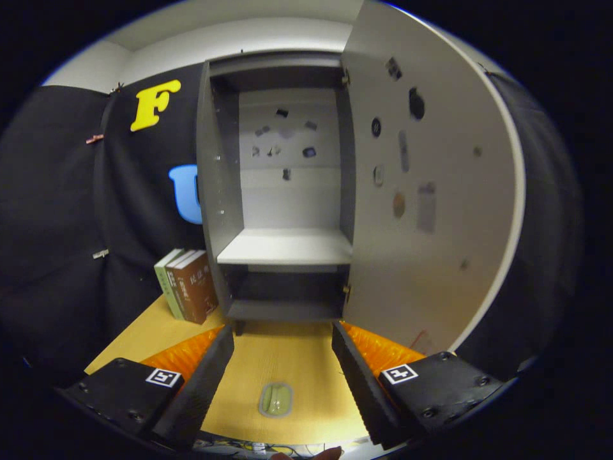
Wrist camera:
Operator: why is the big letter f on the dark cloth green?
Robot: it's not green, the letter f is yellow.
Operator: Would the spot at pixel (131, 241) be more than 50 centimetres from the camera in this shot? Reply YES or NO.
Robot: YES
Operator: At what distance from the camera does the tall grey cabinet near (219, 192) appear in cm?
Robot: 52.9 centimetres
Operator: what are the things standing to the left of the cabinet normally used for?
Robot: they look like books, which are normally used for reading.
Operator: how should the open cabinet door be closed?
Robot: swing it gently on its hinges
